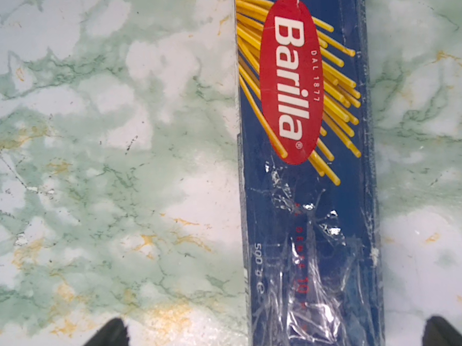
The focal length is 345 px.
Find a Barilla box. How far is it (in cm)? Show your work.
Pixel: (304, 186)
Endpoints: (239, 110), (366, 102)
Size in the image = sqrt((366 - 239)^2 + (110 - 102)^2) = 127 px
Real size ≈ 6.6 cm
Depth = focal length * real size / size in the image = 345 * 6.6 / 127 = 17.9 cm
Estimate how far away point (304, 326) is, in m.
0.164
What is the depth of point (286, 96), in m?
0.175
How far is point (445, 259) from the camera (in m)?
0.187
